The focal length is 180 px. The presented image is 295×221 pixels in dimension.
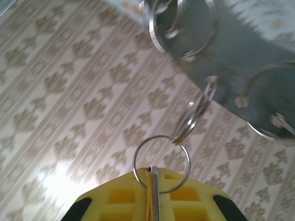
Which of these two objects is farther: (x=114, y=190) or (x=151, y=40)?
(x=151, y=40)

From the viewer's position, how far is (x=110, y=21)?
58.3 centimetres

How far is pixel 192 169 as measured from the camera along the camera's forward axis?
1.744ft

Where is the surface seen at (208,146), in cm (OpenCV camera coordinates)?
(18.0, 10.9, 54.6)

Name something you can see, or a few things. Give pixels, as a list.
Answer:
- keyring [205,98]

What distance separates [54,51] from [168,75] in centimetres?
35.9

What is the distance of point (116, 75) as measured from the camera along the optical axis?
555 millimetres

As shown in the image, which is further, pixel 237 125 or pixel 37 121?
pixel 237 125

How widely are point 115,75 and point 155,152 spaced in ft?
0.862

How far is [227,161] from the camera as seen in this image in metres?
0.545

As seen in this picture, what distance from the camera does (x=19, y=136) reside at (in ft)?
1.642

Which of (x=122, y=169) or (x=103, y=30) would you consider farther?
(x=103, y=30)

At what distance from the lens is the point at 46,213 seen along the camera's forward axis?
477 mm

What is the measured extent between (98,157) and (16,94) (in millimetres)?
305

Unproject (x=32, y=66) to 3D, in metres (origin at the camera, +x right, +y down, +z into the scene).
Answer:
(-0.351, -0.132, 0.535)

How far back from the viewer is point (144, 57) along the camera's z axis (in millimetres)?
572

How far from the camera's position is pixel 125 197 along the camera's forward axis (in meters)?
0.073

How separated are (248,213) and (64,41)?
0.772m
